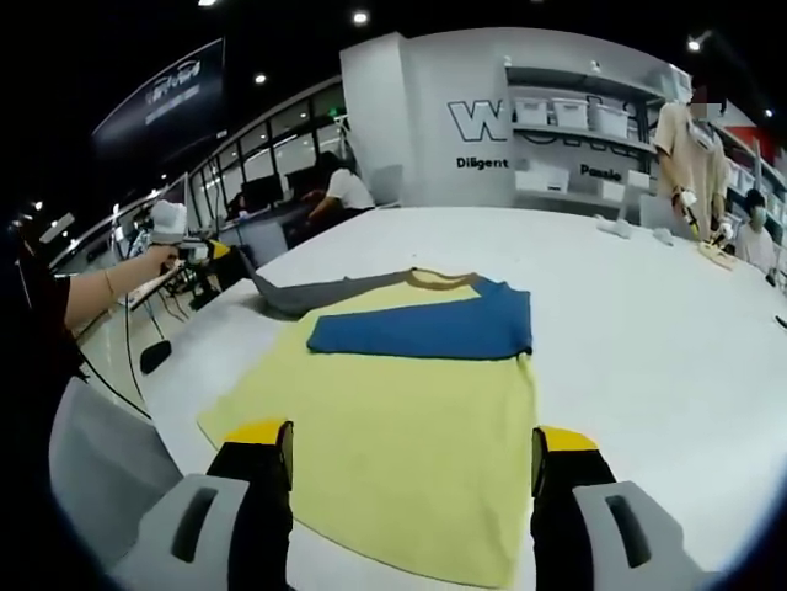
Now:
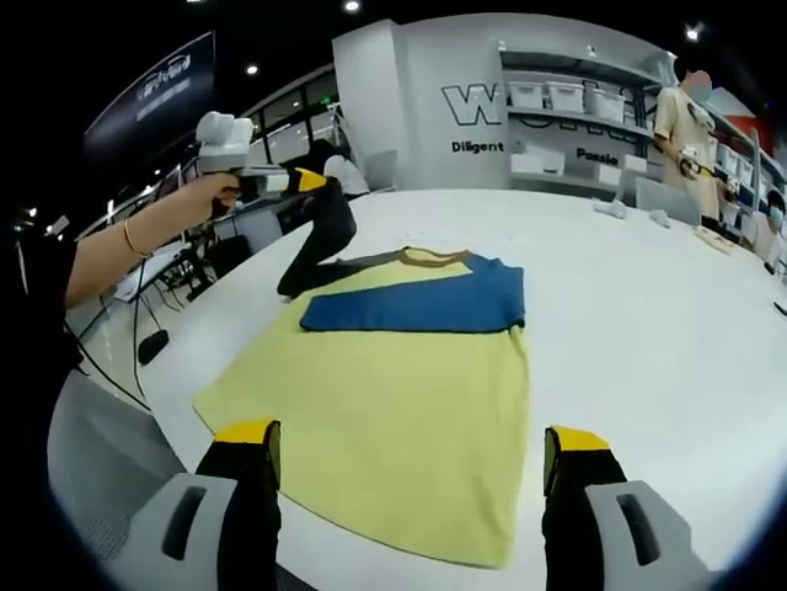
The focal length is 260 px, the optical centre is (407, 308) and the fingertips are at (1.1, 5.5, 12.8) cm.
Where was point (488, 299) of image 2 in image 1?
[496, 325]
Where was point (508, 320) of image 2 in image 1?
[516, 347]
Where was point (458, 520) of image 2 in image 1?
[463, 542]
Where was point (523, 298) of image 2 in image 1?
[530, 323]
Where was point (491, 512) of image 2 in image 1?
[496, 535]
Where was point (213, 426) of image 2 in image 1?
[218, 444]
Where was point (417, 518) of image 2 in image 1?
[423, 540]
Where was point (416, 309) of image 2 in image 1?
[424, 333]
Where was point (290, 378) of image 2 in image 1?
[297, 400]
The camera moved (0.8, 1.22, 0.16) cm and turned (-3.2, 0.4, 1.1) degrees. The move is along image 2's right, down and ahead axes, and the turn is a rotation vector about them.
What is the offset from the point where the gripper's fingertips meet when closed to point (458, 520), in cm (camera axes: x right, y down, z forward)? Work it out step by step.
Match in image 1: (463, 542)
Lens distortion: too large to triangulate
Depth ~ 13.3 cm
Right of the camera ~ 3.5 cm
Down from the camera ~ 14.6 cm
Offset = (right, down, depth) - fingertips = (3.5, 14.6, 13.3) - (1.1, 5.5, 12.8) = (2.4, 9.1, 0.5) cm
If I closed now, would that point be between the fingertips? no
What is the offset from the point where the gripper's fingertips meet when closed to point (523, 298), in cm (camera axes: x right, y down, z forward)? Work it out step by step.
Match in image 1: (530, 323)
Lens distortion: small
Without the rotation = (530, 323) rotated by (3.2, -0.4, -1.1) degrees = (528, 306)
Shift in y = 306 - 298 = 8 px, too small to triangulate
Depth ~ 31.6 cm
Right of the camera ~ 15.1 cm
Down from the camera ~ -1.3 cm
Offset = (right, down, depth) - fingertips = (15.1, -1.3, 31.6) - (1.1, 5.5, 12.8) = (14.0, -6.8, 18.8) cm
If I closed now, would that point be between the fingertips? no
